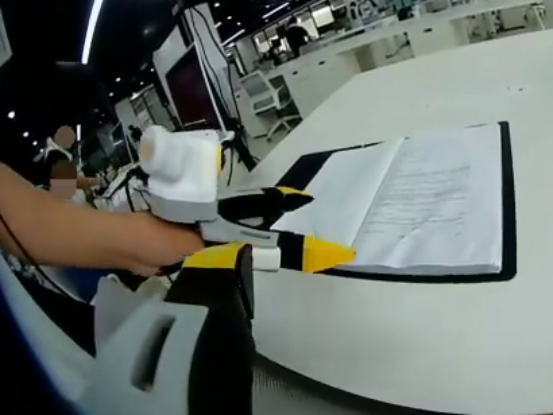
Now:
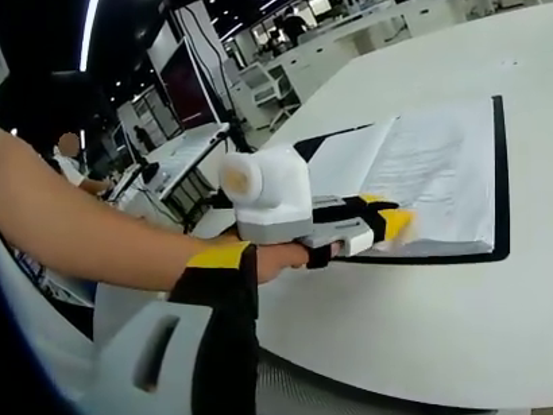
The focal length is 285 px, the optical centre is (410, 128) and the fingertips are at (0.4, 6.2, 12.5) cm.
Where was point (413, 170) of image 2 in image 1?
[423, 189]
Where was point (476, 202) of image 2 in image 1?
[485, 224]
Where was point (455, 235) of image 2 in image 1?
[466, 255]
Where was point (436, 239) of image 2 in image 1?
[446, 258]
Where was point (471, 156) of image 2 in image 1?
[480, 180]
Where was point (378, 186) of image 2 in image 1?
[387, 203]
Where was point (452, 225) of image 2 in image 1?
[462, 245]
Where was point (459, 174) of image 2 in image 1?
[469, 197]
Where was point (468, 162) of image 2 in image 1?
[477, 185]
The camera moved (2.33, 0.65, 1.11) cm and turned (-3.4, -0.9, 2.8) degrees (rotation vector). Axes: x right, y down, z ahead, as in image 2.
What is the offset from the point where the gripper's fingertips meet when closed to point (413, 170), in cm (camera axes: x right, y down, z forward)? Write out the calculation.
In image 1: (423, 189)
Lens distortion: small
With the camera's turn undone = (423, 189) rotated by (3.4, 0.9, -2.8) degrees = (430, 171)
Parallax in x = 430 - 413 = 17 px
Pixels from centre = 430 - 410 = 20 px
Depth = (focal length * move right - pixels from centre * move ahead) / parallax = (285 * 2.33 - 20 * 1.11) / 17 = (664.05 - 22.2) / 17 = 641.85 / 17 = 37.8 cm
Right of the camera = (x - centre x) * depth / focal length = (413 - 410) * 37.8 / 285 = 0.4 cm
Down from the camera = (y - centre y) * depth / focal length = (170 - 128) * 37.8 / 285 = 5.6 cm
From the fingertips = (right, down, depth) - fingertips = (0.4, 5.6, 37.8) - (0.4, 6.2, 12.5) = (0.0, -0.6, 25.3) cm
If I closed now, would that point be between the fingertips? no
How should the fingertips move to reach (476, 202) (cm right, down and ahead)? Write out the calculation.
In image 1: (485, 224)
Lens distortion: too large to triangulate
Depth ≈ 28.8 cm
Right of the camera ≈ 6.9 cm
Down from the camera ≈ 7.9 cm
From the fingertips = (right, down, depth) - fingertips = (6.9, 7.9, 28.8) - (0.4, 6.2, 12.5) = (6.5, 1.7, 16.3) cm
If I closed now, would that point be between the fingertips? no
